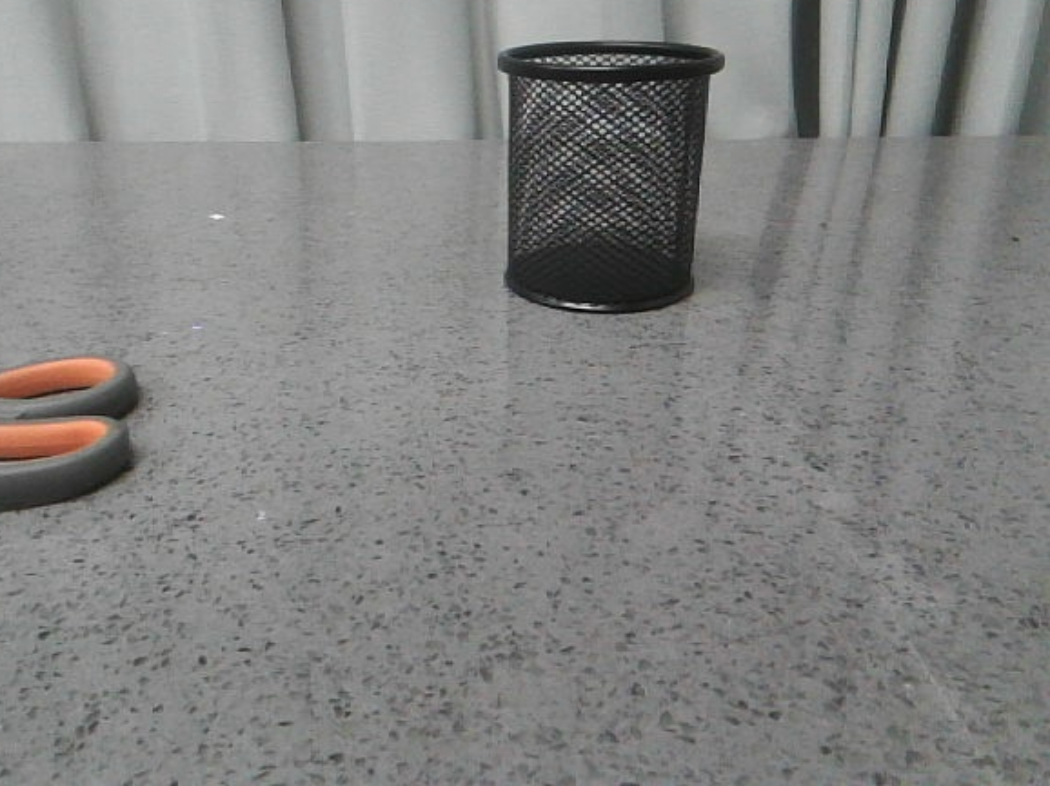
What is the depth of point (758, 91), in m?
0.702
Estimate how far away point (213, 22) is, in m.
0.638
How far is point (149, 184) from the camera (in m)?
0.730
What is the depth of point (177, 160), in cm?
71.8
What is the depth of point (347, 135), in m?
0.712
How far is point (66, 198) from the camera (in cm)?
69.4
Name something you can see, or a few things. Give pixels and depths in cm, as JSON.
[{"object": "black wire mesh bucket", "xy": [602, 158], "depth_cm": 33.4}, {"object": "grey pleated curtain", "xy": [4, 29], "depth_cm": 64.1}]
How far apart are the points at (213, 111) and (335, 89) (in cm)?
9.6
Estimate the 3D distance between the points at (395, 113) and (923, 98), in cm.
40.7
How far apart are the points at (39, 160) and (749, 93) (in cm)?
55.2
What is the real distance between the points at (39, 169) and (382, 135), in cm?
26.6
